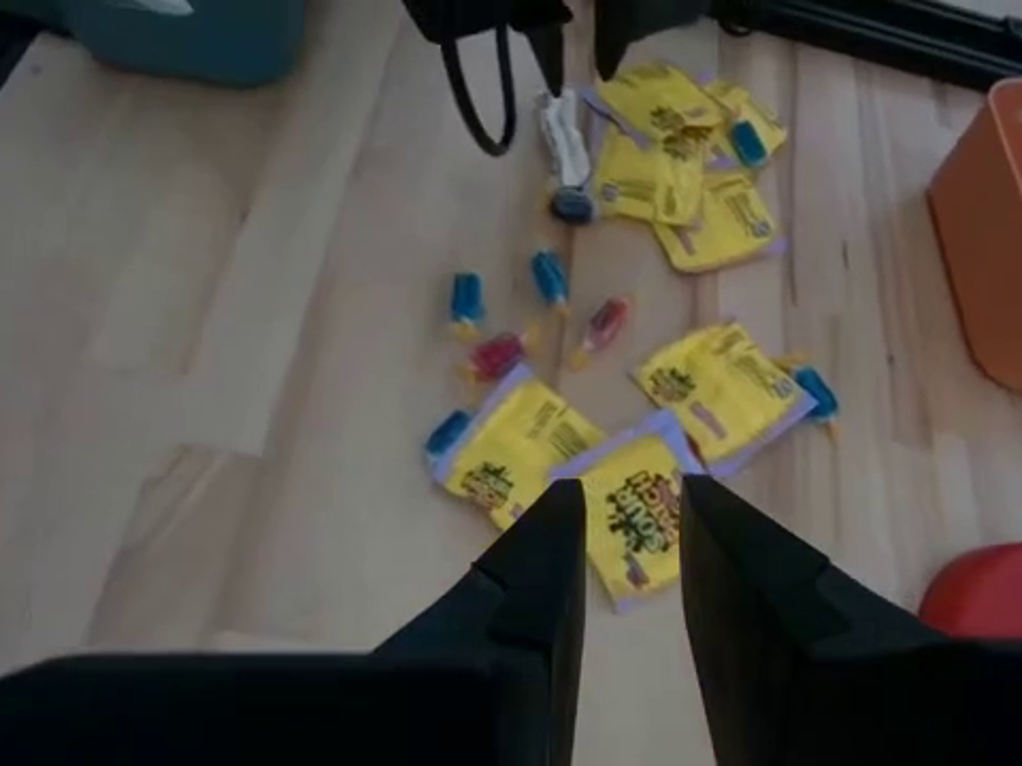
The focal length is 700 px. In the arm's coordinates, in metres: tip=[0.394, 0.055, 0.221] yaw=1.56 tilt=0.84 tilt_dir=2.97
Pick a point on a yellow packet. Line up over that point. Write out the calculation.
Yellow packet: at (526, 435)
Spot straight below the gripper: (483, 655)
Offset right in the picture ~ 0.016 m
Offset up in the picture ~ 0.103 m
Picture right, in the arm's axes = (cos(yaw), sin(yaw)) = (cos(1.56), sin(1.56)) = (0.011, 1.000)
Picture up, in the arm's axes = (-sin(yaw), cos(yaw)) = (-1.000, 0.011)
Move = offset right * picture right + offset up * picture up = 0.016 * (0.011, 1.000) + 0.103 * (-1.000, 0.011) = (-0.103, 0.017) m
Goal = tip + move = (0.394, 0.055) + (-0.103, 0.017) = (0.291, 0.072) m
Distance to move = sqrt((-0.103)**2 + 0.017**2) = 0.104 m
Already lined up (within 0.02 m)? 0.104 >= 0.02, so no
